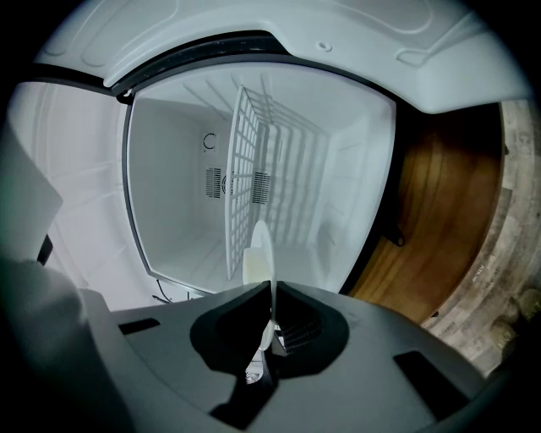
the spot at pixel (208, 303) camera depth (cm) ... 6.0
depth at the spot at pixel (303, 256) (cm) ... 32.8
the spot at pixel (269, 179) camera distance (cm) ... 30.7
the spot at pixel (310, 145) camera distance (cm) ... 27.2
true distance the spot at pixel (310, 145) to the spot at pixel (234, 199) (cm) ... 22.1
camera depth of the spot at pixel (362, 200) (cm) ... 16.3
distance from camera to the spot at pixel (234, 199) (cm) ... 19.6
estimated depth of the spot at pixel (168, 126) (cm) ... 22.3
